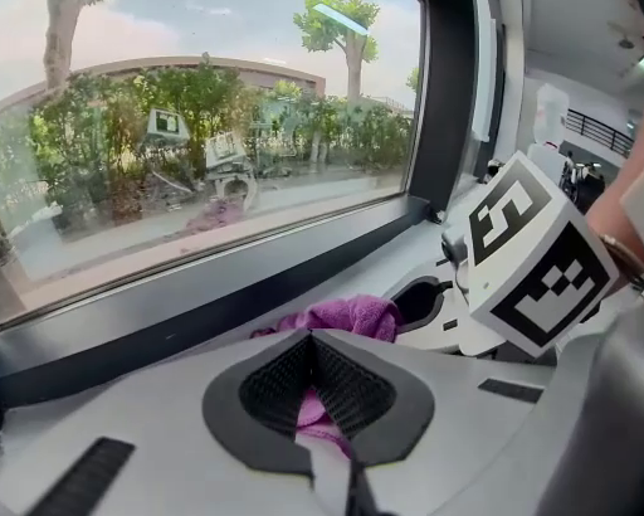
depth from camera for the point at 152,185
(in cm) 14.8cm
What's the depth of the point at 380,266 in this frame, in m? 0.321m
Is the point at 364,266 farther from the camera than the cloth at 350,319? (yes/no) yes
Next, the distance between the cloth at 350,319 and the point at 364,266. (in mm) 162mm
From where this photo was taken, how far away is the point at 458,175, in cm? 42.1cm
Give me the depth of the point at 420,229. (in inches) 17.7in
